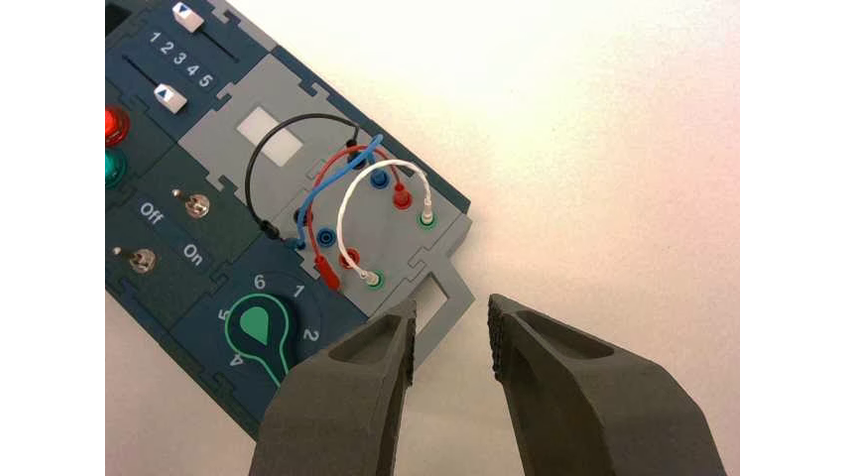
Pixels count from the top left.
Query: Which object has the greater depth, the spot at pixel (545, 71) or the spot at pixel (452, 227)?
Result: spot at pixel (545, 71)
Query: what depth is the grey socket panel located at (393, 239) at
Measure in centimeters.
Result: 29.9
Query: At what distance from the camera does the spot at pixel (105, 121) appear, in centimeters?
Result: 31.2
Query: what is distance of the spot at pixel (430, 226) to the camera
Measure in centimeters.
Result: 30.0
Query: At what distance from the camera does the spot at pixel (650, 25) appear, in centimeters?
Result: 42.3
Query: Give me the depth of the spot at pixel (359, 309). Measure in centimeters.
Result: 29.1
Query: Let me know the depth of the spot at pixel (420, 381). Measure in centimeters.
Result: 36.3
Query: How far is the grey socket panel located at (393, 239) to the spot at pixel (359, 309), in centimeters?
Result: 5.4
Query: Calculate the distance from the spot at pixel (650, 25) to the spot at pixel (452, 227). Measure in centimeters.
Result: 32.0
